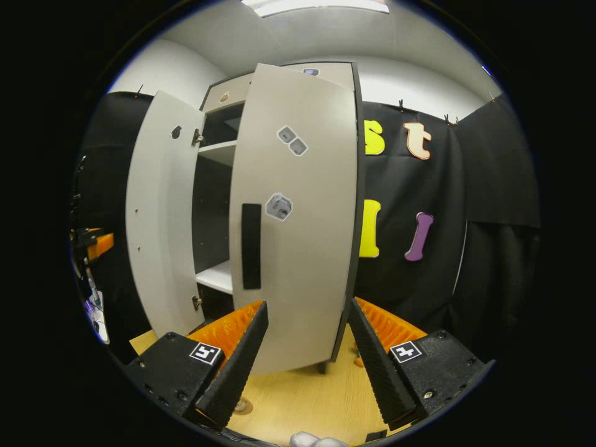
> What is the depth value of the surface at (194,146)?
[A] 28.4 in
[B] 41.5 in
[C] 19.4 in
C
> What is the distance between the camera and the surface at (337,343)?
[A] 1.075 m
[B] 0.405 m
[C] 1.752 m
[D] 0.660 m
B
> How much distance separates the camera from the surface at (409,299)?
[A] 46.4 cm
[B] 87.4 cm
B
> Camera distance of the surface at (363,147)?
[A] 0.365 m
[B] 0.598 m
A
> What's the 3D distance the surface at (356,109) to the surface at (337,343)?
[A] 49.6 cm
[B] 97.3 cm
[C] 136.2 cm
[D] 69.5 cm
D
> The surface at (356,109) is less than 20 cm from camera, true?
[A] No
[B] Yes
A
